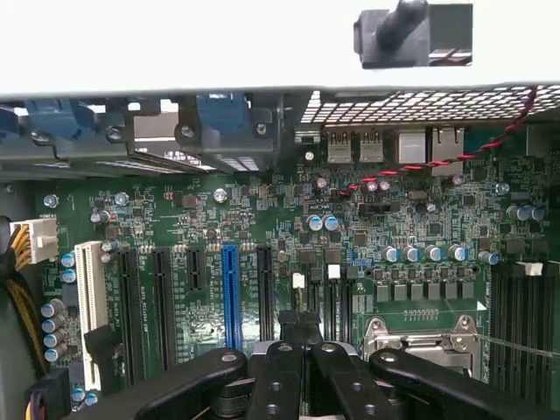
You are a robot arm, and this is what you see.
Looking through the camera, the motherboard located at 263,220 is about 208 millimetres away.
From where the picture was taken, the spot at 57,301 is about 208 millimetres away.
The camera sees the spot at 459,362 at a depth of 212 millimetres.
Straight-line distance, the spot at 24,288 to the motherboard located at 263,220: 140 millimetres.
distance from the spot at 79,316 to the spot at 511,186 is roughly 278 millimetres
From the spot at 459,362 to the spot at 236,269 it is 150 millimetres.
The camera depth at the spot at 236,269 is 203 millimetres.
Seen from the camera, the spot at 82,345 lies at a depth of 194 millimetres.
